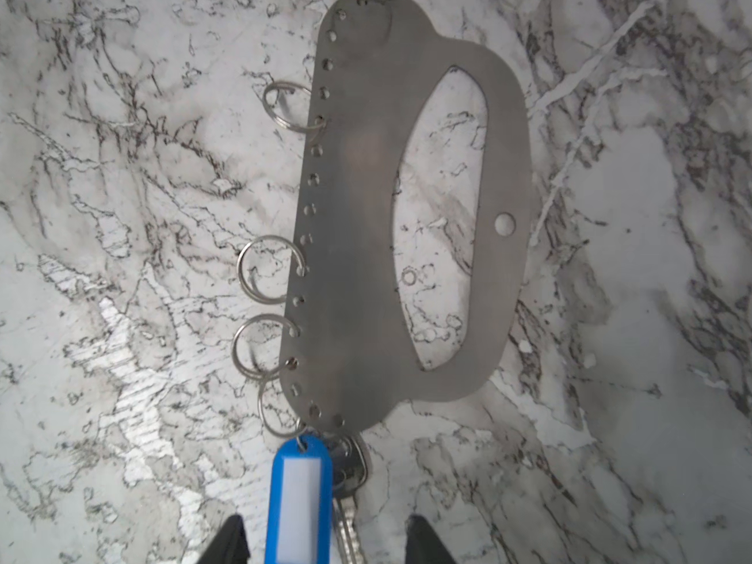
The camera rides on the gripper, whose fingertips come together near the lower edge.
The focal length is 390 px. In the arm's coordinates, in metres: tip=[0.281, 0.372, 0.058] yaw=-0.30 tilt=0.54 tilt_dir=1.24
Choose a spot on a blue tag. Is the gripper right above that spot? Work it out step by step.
Blue tag: at (298, 525)
Going straight down, the gripper lands at: (322, 490)
Error right in the image ≈ -0.007 m
Error up in the image ≈ -0.010 m
Image right, in the arm's axes = (cos(yaw), sin(yaw)) = (cos(-0.30), sin(-0.30)) = (0.955, -0.296)
Image up, in the arm's axes = (-sin(yaw), cos(yaw)) = (0.296, 0.955)
Move = error right × image right + error up × image up = -0.007 × (0.955, -0.296) + (-0.010) × (0.296, 0.955) = (-0.010, -0.007) m
Goal = tip + move = (0.281, 0.372) + (-0.010, -0.007) = (0.271, 0.365) m
Length of the move = √((-0.010)² + (-0.007)²) = 0.012 m
Lined up (within 0.02 m)? 0.012 < 0.02, so yes
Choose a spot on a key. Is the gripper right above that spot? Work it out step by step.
Key: at (349, 525)
Going straight down, the gripper lands at: (322, 490)
Error right in the image ≈ 0.010 m
Error up in the image ≈ -0.015 m
Image right, in the arm's axes = (cos(yaw), sin(yaw)) = (cos(-0.30), sin(-0.30)) = (0.955, -0.296)
Image up, in the arm's axes = (-sin(yaw), cos(yaw)) = (0.296, 0.955)
Move = error right × image right + error up × image up = 0.010 × (0.955, -0.296) + (-0.015) × (0.296, 0.955) = (0.005, -0.017) m
Goal = tip + move = (0.281, 0.372) + (0.005, -0.017) = (0.286, 0.355) m
Length of the move = √(0.005² + (-0.017)²) = 0.018 m
Lined up (within 0.02 m)? 0.018 < 0.02, so yes
